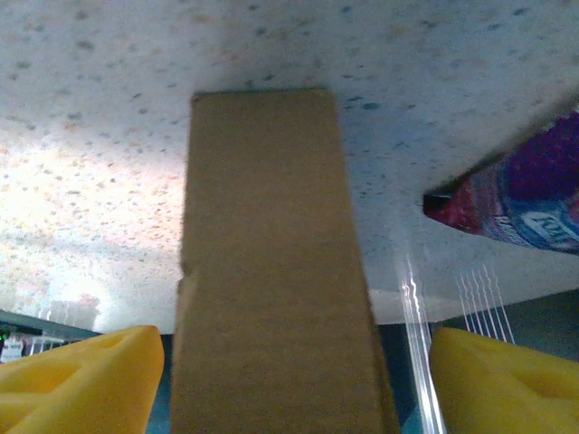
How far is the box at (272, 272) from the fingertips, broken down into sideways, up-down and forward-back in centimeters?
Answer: Head 0.5 centimeters left, 2.5 centimeters up and 0.2 centimeters back.
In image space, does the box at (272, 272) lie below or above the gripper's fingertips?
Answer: The box at (272, 272) appears above the gripper's fingertips in the image.
